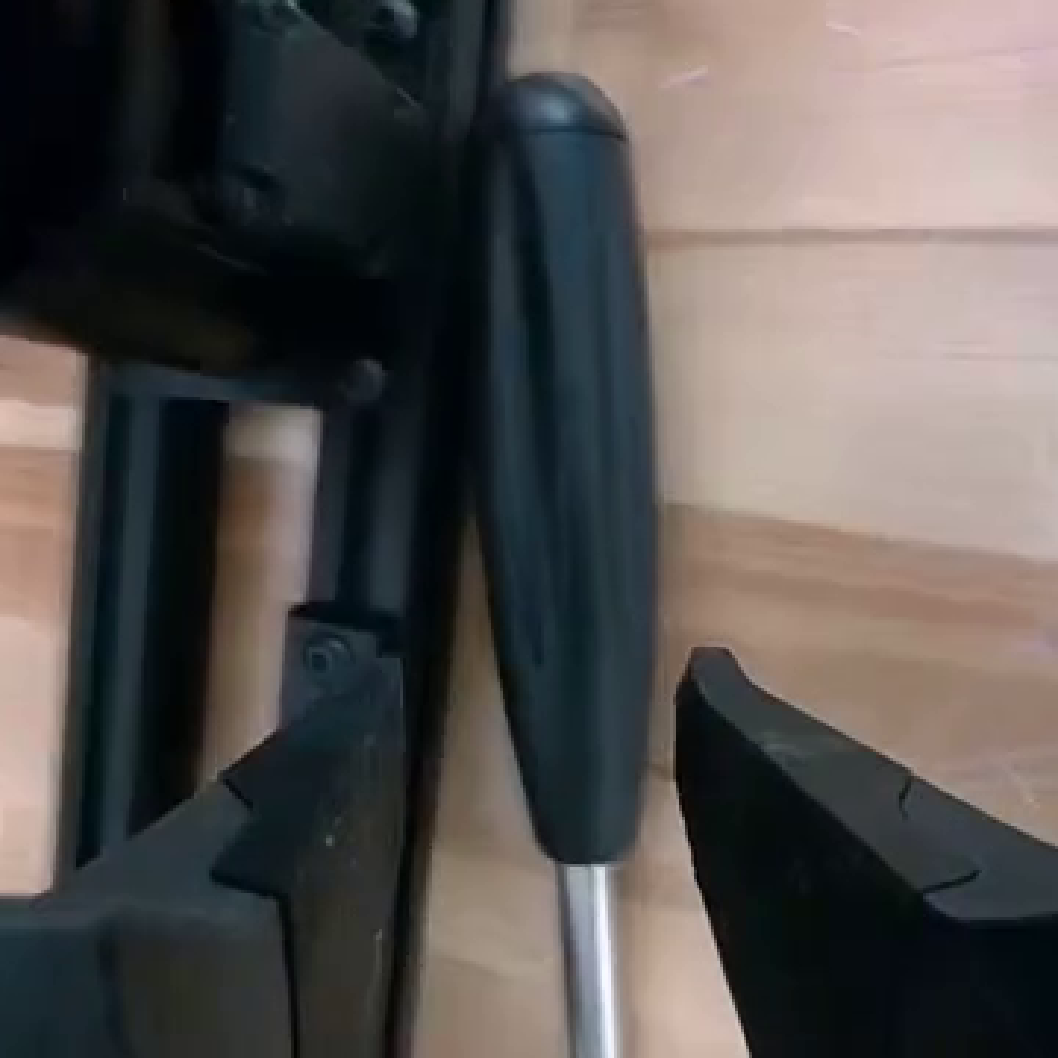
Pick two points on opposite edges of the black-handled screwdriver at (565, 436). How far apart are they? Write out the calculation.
Real size ~ 14.7 cm
Edges: (565, 74), (565, 997)
Apparent size = 997 - 74 = 923 px
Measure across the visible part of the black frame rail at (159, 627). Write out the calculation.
Real size ~ 2.7 cm
Edges: (72, 620), (207, 631)
Apparent size = sqrt((207 - 72)**2 + (631 - 620)**2) = 135 px
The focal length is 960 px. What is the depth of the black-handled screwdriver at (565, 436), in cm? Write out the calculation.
Distance from the camera = focal length * real size / apparent size = 960 * 14.7 / 923 = 15.3 cm
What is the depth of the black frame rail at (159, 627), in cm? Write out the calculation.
Distance from the camera = focal length * real size / apparent size = 960 * 2.7 / 135 = 19.2 cm
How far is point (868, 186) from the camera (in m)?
0.145
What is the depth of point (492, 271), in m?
0.141
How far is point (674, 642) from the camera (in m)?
0.161
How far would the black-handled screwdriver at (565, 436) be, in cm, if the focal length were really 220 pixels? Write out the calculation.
Distance from the camera = focal length * real size / apparent size = 220 * 14.7 / 923 = 3.5 cm
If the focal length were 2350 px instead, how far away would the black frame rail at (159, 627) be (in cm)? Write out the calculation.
Distance from the camera = focal length * real size / apparent size = 2350 * 2.7 / 135 = 47.0 cm
